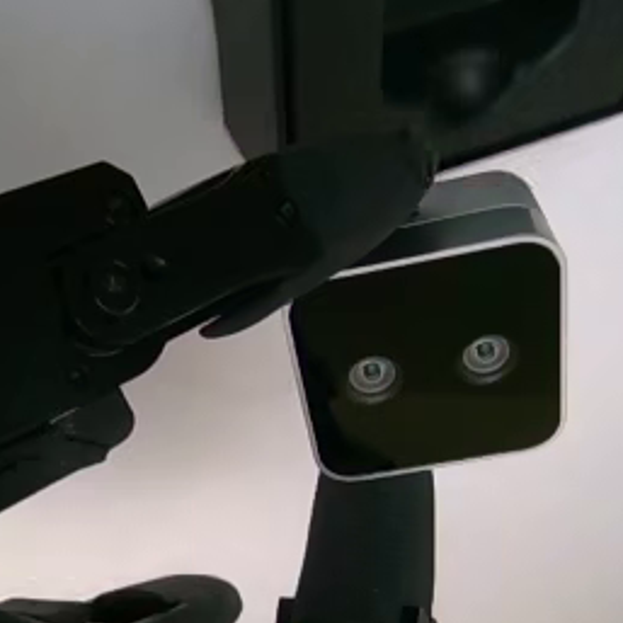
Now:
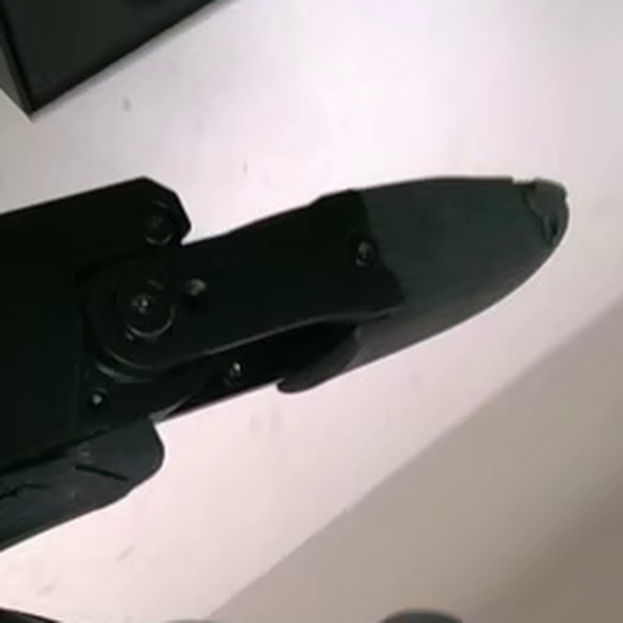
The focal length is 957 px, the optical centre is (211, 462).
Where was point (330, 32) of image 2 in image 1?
[611, 203]
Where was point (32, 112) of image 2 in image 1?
hidden
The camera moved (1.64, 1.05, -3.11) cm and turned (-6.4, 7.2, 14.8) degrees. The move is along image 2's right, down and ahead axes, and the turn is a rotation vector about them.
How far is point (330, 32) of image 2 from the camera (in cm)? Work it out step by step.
Same point in image 1: (611, 203)
Lens distortion: small
Corrected for the turn = (611, 203) rotated by (6.4, -7.2, -14.8) degrees = (399, 18)
Disparity in x = 399 − 330 = 69 px
Pixels from centre = 399 − 211 = 188 px
Depth = (focal length × move right − pixels from centre × move ahead) ÷ disparity = (957 × 1.64 − 188 × (-3.11)) ÷ 69 = (1569.48 − (-584.68)) ÷ 69 = 2154.16 ÷ 69 = 31.2 cm
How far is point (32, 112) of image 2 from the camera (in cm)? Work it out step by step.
Same point in image 1: hidden, so can't triangulate
Estimated depth ≈ 21.4 cm
